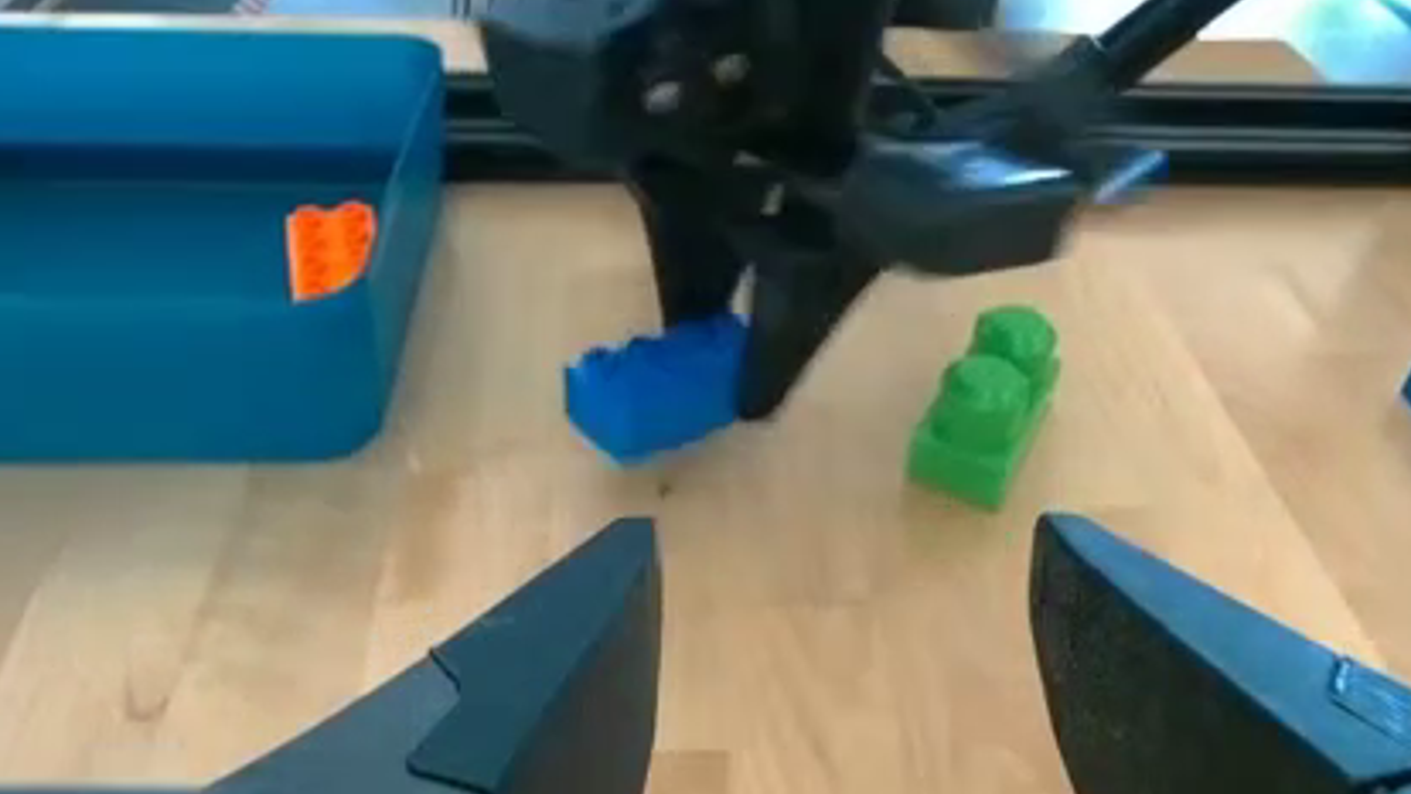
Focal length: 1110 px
Direction check: does moving the green block at (973, 444) to the blue block at (652, 383) mean going left or right in the image? left
Robot gripper fingers open to 2cm: is the blue block at (652, 383) too wide to fit between them? Return a boolean. true
